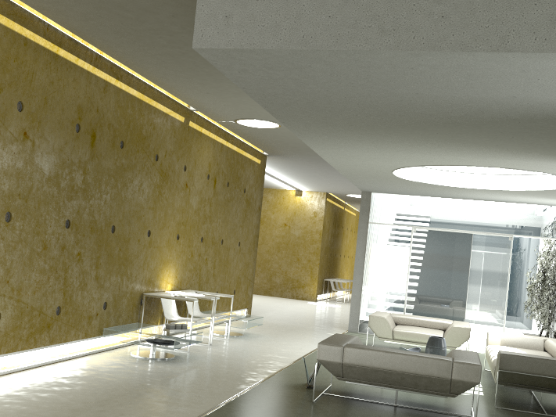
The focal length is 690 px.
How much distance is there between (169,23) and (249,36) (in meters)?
1.80

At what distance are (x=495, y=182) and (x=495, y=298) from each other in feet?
8.66

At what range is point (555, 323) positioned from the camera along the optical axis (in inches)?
561

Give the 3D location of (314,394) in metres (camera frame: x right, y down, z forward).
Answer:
(0.37, 1.86, 6.89)

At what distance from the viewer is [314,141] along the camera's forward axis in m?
8.16

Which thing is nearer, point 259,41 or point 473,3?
point 473,3

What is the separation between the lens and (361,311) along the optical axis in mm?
13251

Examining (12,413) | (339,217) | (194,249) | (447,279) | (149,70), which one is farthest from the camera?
(339,217)

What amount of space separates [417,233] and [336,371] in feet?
22.8

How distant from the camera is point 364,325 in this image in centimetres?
1322

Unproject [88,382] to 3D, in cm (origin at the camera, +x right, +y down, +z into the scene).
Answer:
(-175, 161, 629)

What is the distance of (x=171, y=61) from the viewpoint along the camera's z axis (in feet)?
24.5

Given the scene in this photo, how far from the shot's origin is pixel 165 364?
25.2 ft

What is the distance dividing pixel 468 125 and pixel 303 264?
14686mm

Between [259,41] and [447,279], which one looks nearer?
[259,41]

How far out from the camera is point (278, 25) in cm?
459

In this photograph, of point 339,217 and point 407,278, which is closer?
point 407,278

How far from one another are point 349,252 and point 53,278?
20192 millimetres

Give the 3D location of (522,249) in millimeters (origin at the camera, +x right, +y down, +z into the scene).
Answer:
(6411, 1074, 18450)

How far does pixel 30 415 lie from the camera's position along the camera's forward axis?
5000mm

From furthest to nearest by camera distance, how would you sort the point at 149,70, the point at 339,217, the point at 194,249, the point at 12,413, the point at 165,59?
the point at 339,217 > the point at 194,249 > the point at 149,70 > the point at 165,59 > the point at 12,413

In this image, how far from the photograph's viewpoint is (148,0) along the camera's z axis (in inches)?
222

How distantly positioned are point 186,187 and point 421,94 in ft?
17.6
